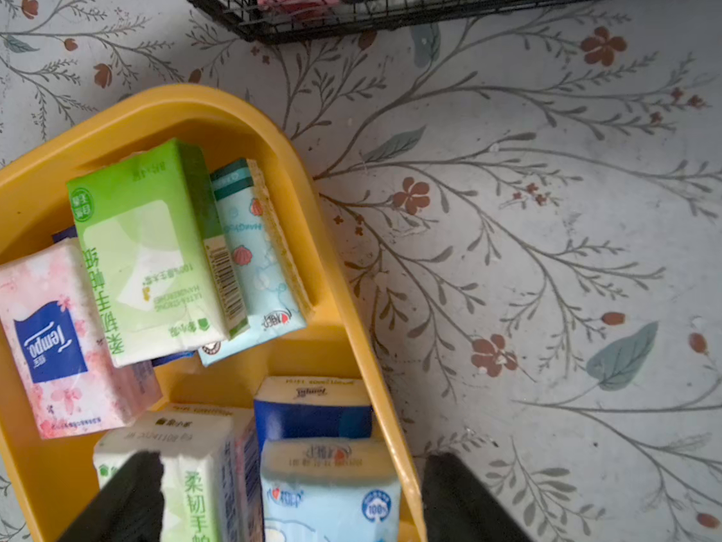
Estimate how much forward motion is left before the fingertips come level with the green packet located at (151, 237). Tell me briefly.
0.083 m in the pointing direction.
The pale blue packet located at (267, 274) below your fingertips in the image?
No.
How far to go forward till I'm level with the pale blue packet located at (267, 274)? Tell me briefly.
It's 0.098 m.
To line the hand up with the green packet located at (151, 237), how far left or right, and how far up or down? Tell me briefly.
Slide 0.057 m left and 0.011 m up.
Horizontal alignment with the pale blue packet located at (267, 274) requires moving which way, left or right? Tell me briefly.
Should be left.
